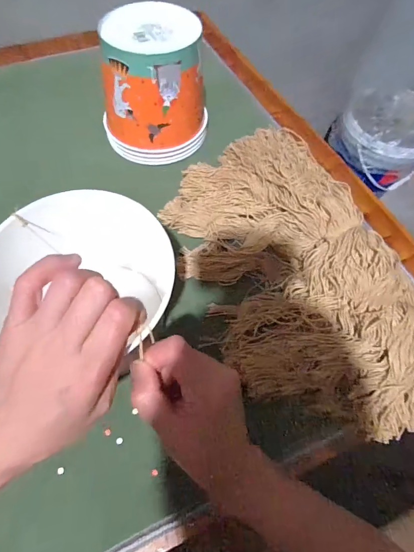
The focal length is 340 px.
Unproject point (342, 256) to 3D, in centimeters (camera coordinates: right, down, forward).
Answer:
(14.6, -2.3, 37.1)

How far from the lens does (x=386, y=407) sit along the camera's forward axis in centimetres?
34.3

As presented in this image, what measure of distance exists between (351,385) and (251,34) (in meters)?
1.081

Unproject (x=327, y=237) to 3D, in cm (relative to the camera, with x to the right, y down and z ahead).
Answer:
(13.5, -4.5, 38.4)

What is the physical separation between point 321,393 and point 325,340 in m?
0.050

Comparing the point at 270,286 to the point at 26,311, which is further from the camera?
the point at 270,286

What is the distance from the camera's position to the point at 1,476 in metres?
0.210

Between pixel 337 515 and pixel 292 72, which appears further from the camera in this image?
pixel 292 72

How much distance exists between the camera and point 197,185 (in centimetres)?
45.5

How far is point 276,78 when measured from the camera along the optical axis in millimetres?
1100

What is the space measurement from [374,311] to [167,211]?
26.5 centimetres

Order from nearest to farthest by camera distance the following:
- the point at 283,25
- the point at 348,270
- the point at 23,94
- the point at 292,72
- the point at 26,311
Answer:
1. the point at 26,311
2. the point at 348,270
3. the point at 23,94
4. the point at 283,25
5. the point at 292,72

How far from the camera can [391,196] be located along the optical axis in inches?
49.41

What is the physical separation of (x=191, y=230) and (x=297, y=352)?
0.195m

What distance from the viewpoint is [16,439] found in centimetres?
20.4

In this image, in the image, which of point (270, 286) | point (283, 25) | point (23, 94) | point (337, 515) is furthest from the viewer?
point (283, 25)

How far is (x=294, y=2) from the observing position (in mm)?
932

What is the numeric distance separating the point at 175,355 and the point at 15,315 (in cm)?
11.0

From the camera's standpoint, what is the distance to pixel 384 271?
14.17 inches

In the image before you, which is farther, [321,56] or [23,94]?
[321,56]

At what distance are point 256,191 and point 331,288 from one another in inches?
5.80

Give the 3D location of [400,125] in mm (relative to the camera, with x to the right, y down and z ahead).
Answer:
(594, -465, 1032)

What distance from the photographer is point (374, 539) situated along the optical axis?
29.9 cm
